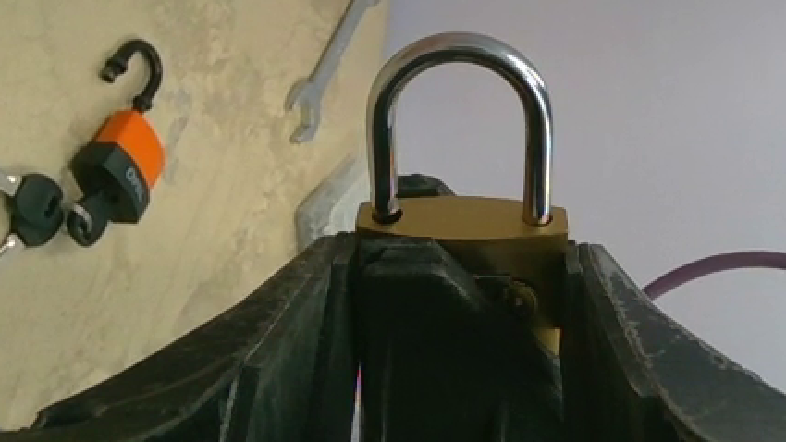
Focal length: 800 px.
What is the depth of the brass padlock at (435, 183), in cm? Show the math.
True size ≈ 3.0 cm
Opposite edges: (370, 178), (547, 194)
Size in the image = sqrt((547 - 370)^2 + (194 - 178)^2) = 178 px
Depth = focal length * true size / size in the image = 800 * 3.0 / 178 = 13.5 cm
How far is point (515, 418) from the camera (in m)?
0.137
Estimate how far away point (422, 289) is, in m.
0.127
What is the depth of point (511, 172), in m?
0.831
